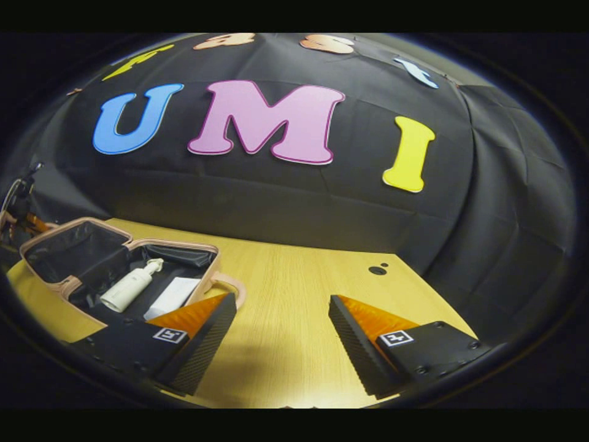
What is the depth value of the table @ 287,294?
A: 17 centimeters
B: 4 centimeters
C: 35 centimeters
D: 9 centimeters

C

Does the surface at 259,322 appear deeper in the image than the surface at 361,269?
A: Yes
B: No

B

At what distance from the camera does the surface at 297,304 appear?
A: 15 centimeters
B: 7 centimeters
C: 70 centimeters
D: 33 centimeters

D

